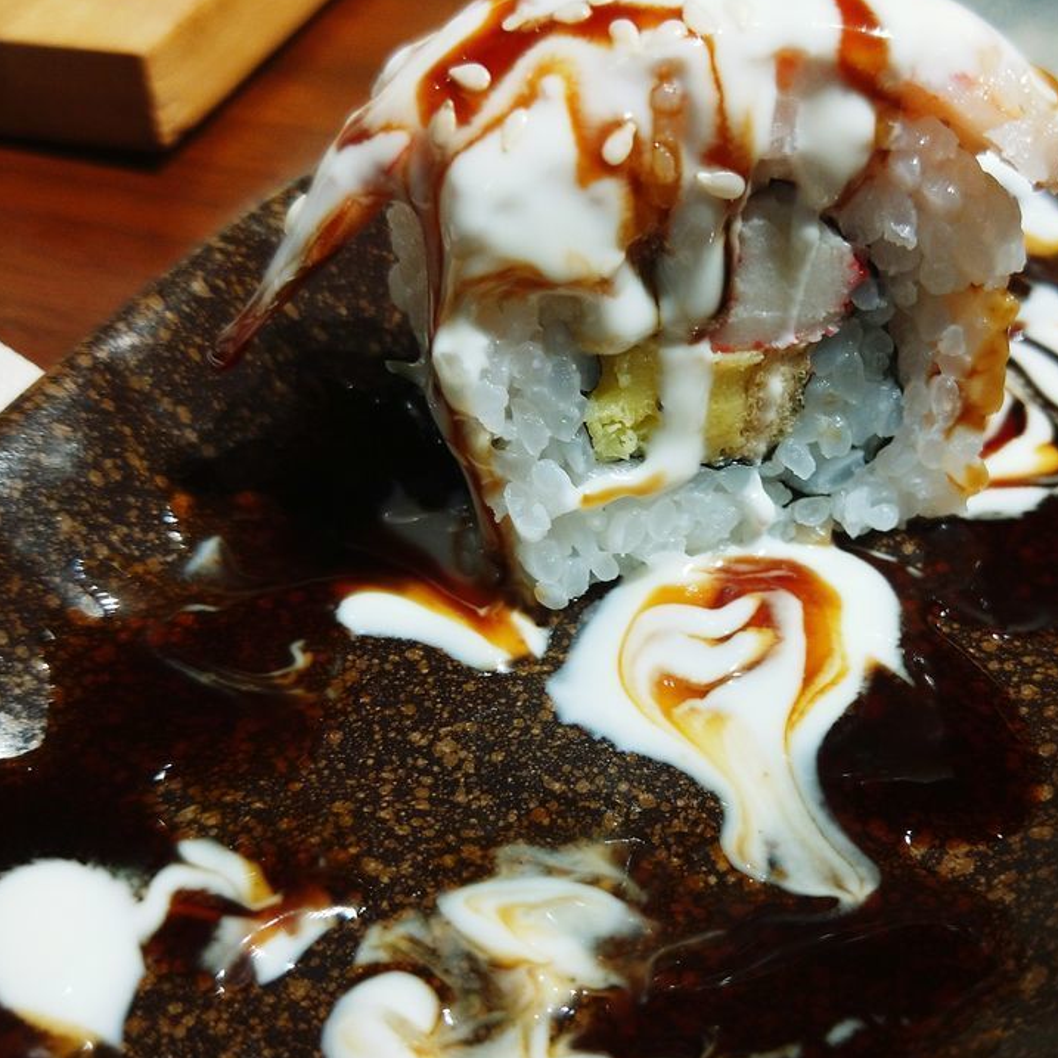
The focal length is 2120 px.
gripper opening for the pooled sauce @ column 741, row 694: 21 millimeters
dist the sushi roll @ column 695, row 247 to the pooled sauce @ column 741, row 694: 31 millimeters
